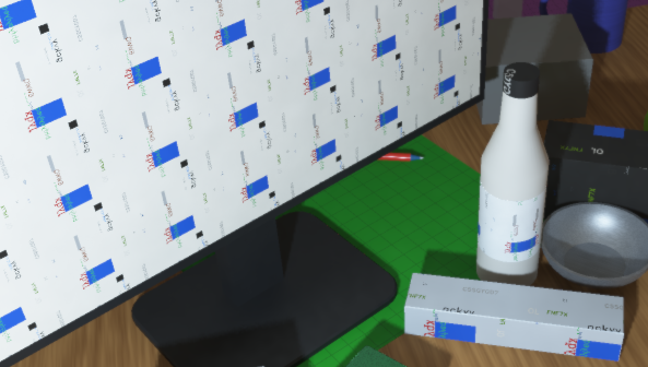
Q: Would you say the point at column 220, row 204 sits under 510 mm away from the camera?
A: No
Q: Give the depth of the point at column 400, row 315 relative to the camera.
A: 869 mm, roughly.
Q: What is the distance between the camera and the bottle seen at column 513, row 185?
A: 799 mm or so.
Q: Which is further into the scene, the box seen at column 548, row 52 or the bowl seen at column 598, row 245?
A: The box is the farther one.
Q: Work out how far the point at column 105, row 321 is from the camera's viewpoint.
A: The point at column 105, row 321 sits about 893 mm away.
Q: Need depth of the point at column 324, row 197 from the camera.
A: The camera is 1014 mm from the point at column 324, row 197.
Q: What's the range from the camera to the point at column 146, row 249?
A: Depth: 757 mm.
